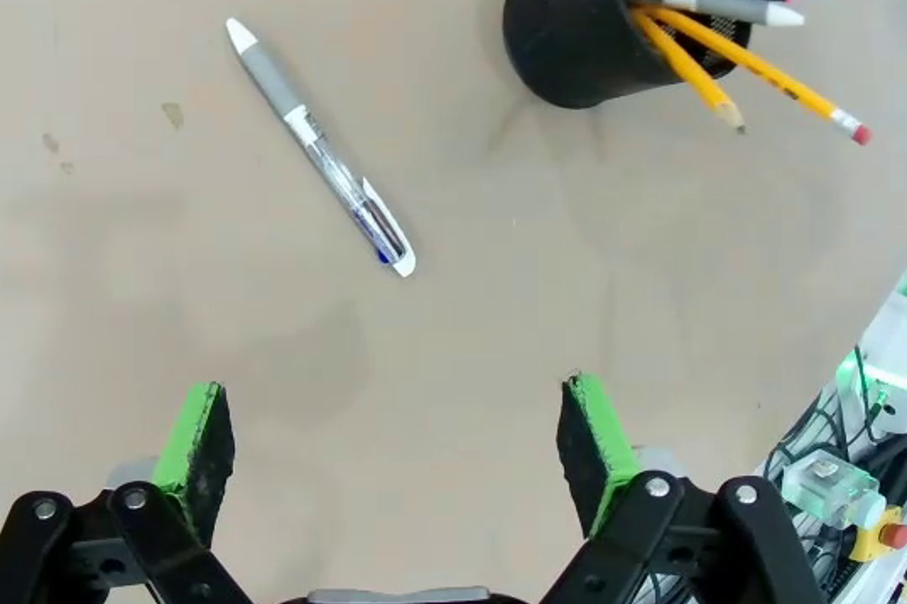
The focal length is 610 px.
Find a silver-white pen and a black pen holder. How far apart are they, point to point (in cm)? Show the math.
Silver-white pen: pixel (321, 149), depth ≈ 27.4 cm
Black pen holder: pixel (580, 7), depth ≈ 23.6 cm
Difference in the image plane ≈ 12.4 cm
Depth difference = 27.4 - 23.6 = 3.8 cm
Total distance = √(difference in the image plane² + depth difference²) = √(12.4² + 3.8²) = 13.0 cm
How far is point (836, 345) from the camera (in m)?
0.389
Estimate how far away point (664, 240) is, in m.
0.331
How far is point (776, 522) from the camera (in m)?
0.077
